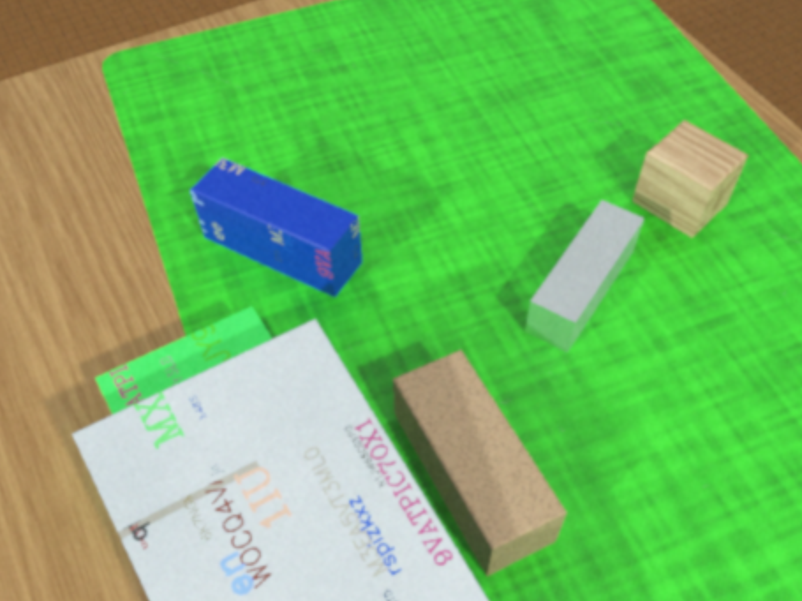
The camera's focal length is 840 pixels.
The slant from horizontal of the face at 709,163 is 0°.
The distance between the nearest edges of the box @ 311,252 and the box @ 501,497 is 7.1 centimeters.
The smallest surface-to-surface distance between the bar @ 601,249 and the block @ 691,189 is 2.7 centimeters.
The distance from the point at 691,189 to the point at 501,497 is 19.0 centimeters.
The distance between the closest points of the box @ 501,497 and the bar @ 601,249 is 4.4 centimeters.
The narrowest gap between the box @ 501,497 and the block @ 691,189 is 14.6 centimeters.
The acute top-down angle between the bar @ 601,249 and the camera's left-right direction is 57°.
